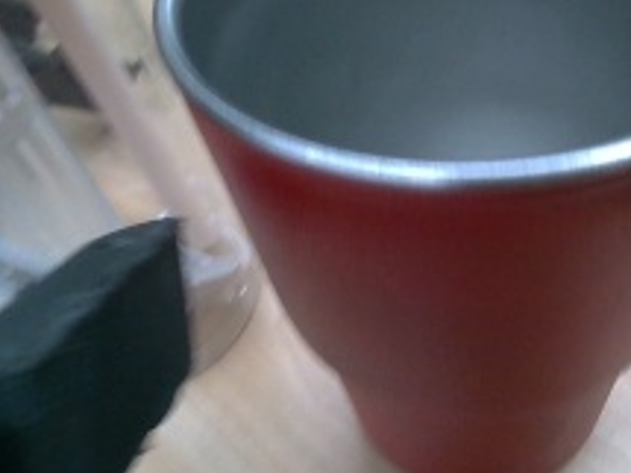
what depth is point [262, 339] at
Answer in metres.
0.208 m
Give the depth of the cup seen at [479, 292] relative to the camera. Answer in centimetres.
7.2 cm
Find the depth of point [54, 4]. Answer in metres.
0.151 m
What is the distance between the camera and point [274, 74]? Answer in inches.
4.7 in
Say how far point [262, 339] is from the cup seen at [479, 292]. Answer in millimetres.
143 mm
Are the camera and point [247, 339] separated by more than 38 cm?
No
